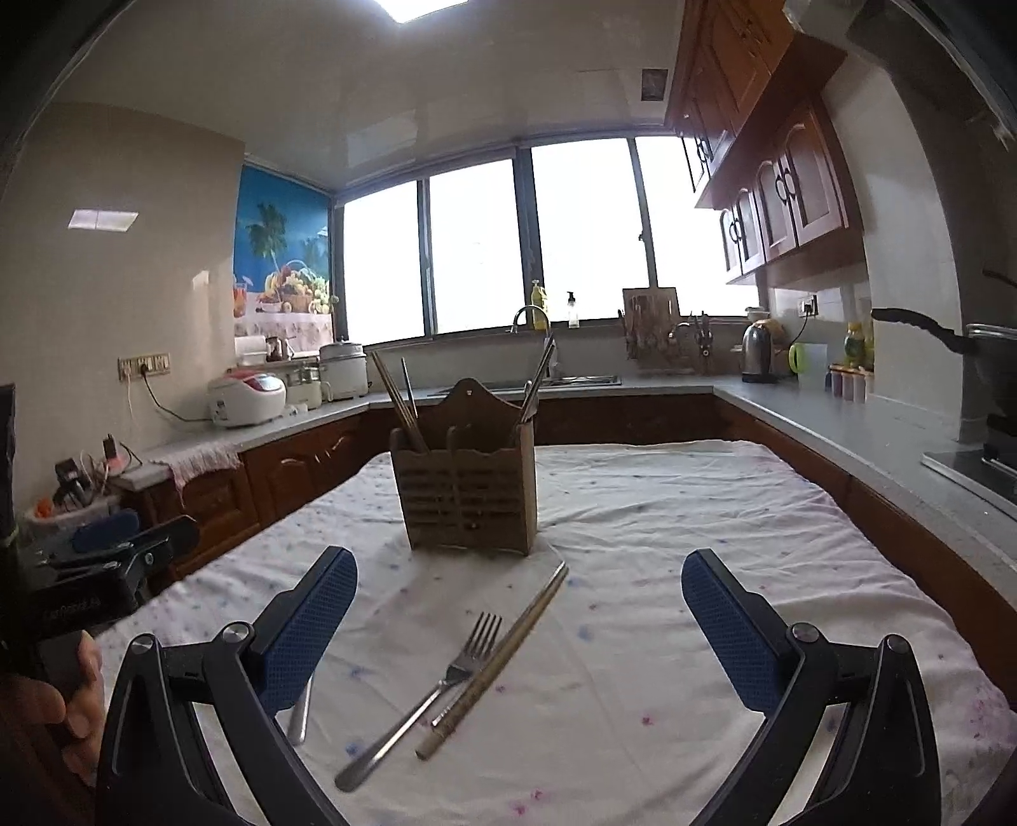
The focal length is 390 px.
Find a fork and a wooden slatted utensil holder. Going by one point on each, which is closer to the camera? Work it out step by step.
Fork: pixel (478, 646), depth ≈ 26.6 cm
Wooden slatted utensil holder: pixel (471, 492), depth ≈ 40.6 cm
Compare the depths: 26.6 < 40.6
Answer: fork
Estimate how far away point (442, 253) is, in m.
2.197
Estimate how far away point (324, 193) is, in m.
2.089
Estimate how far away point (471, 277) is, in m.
2.189
